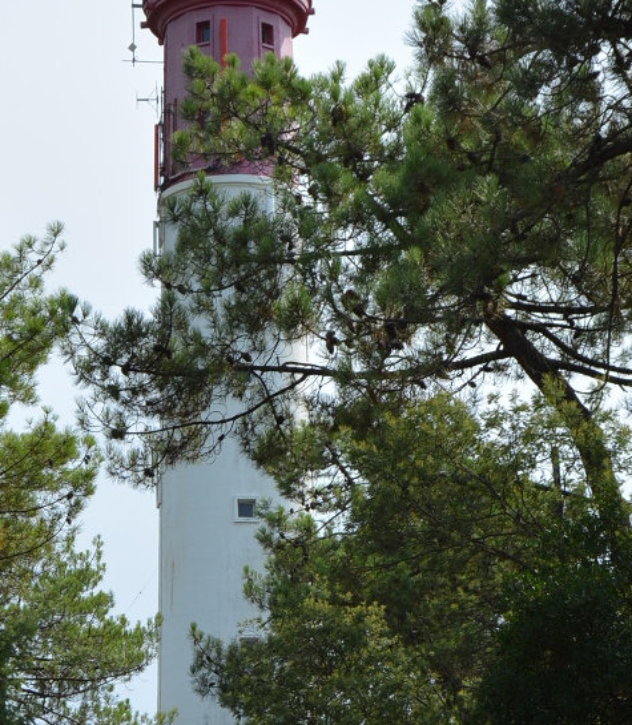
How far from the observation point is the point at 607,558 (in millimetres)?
15089

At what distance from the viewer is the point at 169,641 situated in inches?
1589

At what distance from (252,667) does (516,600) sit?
9.53 metres

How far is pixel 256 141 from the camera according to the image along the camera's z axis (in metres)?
16.2

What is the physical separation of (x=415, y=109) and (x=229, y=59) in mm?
2547

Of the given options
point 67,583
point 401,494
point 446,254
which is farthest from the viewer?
point 67,583

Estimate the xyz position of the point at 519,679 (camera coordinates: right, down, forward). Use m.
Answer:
(1.68, 2.61, 14.04)

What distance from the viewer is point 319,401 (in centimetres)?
1582

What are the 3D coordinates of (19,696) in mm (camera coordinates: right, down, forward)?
(-3307, 3715, 18839)

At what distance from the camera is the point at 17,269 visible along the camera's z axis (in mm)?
23068

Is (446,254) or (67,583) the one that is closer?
(446,254)

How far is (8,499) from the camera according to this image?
73.7 ft

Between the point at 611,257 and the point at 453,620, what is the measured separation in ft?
19.7

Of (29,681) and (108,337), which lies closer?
(108,337)

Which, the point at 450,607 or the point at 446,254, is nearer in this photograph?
the point at 446,254

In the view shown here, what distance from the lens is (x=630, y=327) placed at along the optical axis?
16761 millimetres

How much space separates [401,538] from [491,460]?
1.46 meters

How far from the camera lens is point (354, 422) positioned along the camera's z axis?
599 inches

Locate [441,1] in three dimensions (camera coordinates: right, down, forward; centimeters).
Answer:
(105, -303, 1479)

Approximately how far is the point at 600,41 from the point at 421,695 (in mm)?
8467

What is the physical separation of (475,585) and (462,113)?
22.5ft

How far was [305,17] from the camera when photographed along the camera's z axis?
4388cm

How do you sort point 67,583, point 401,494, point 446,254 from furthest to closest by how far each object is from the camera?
point 67,583
point 401,494
point 446,254
